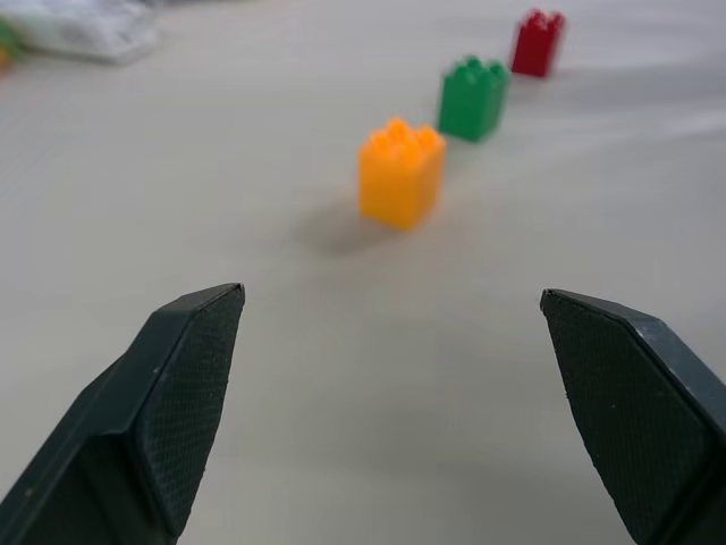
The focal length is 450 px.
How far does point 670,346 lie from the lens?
0.223 ft

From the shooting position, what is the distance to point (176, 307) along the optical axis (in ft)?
0.253

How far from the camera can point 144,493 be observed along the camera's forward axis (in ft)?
0.198

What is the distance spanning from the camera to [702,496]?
2.30 inches

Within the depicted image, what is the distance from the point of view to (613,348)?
0.246ft

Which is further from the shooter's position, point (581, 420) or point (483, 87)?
point (483, 87)

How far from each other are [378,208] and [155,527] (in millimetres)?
178

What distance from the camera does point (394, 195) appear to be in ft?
0.704

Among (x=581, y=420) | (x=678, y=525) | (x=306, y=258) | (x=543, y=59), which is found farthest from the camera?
(x=543, y=59)

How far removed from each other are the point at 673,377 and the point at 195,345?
0.072m

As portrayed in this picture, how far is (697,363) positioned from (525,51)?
35.3 centimetres

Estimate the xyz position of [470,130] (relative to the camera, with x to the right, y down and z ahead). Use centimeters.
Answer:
(6.8, -9.1, 28.2)

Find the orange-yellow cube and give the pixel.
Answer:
[399, 173]

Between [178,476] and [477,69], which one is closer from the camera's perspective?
[178,476]

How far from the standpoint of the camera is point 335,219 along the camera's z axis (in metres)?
0.225

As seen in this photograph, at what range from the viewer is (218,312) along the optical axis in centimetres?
8.5

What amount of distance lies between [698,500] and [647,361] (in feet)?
0.062

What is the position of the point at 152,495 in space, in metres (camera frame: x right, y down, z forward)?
(-0.029, 0.031, 0.061)
